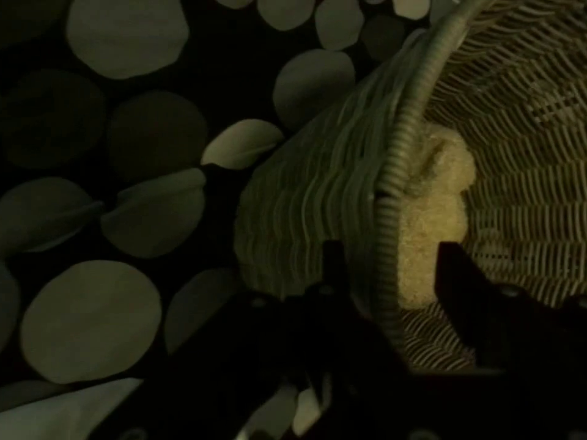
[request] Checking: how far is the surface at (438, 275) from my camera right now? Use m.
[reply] About 0.168 m
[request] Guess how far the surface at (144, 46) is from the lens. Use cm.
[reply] About 34.6 cm
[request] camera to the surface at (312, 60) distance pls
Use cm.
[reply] About 40.8 cm
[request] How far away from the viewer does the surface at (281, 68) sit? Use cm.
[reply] About 39.8 cm
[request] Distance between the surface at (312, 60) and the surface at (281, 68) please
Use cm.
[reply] About 3.1 cm
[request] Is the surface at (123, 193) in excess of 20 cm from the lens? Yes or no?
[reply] Yes
